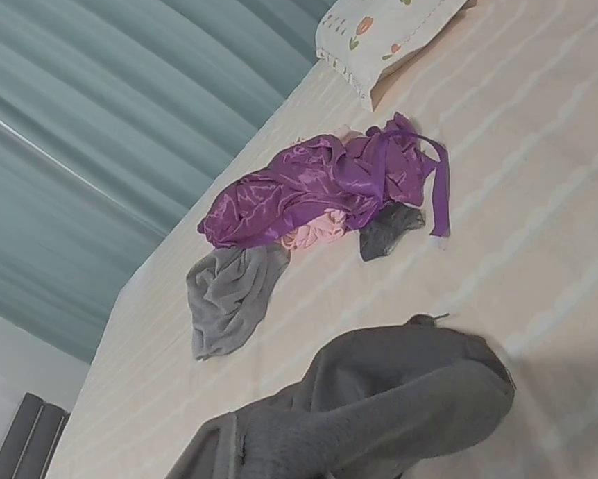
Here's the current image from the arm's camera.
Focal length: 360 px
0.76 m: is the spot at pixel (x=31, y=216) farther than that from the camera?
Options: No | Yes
Yes
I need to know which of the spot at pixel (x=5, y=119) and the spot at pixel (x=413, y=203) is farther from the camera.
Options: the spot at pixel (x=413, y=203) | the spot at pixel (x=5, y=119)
the spot at pixel (x=5, y=119)
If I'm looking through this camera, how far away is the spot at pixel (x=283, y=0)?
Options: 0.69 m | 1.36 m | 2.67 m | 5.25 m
1.36 m
